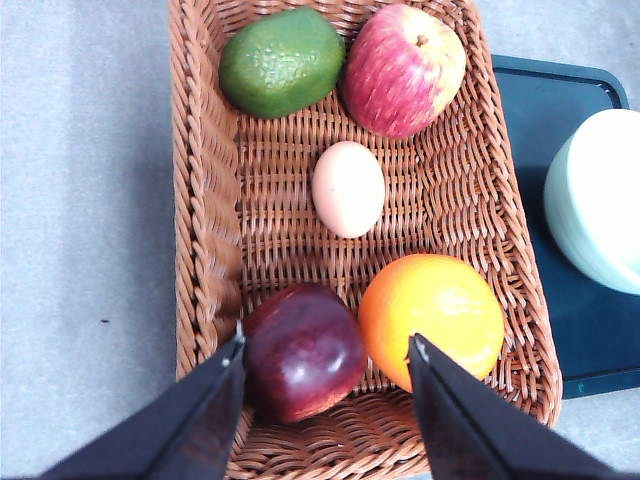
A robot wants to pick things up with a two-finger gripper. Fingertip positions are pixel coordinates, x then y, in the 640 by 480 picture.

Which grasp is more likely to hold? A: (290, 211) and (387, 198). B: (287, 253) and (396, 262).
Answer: A

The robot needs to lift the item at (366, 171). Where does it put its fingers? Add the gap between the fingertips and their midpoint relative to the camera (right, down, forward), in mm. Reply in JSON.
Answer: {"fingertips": [[299, 139], [388, 249]], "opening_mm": 90, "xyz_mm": [7, -28, 288]}

